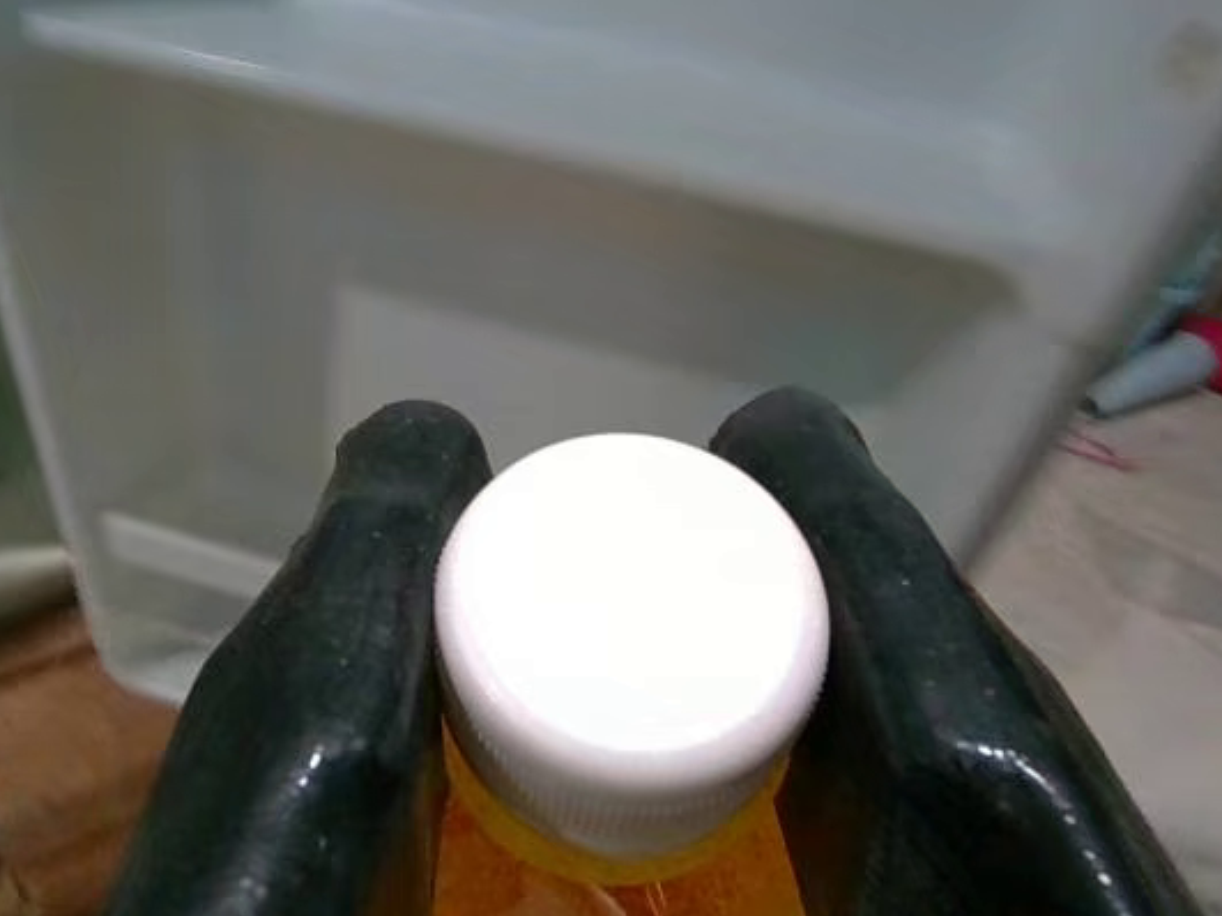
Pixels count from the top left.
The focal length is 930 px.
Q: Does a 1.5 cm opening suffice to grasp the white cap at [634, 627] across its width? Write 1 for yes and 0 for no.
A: 0
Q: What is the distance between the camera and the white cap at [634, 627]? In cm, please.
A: approx. 6.4 cm
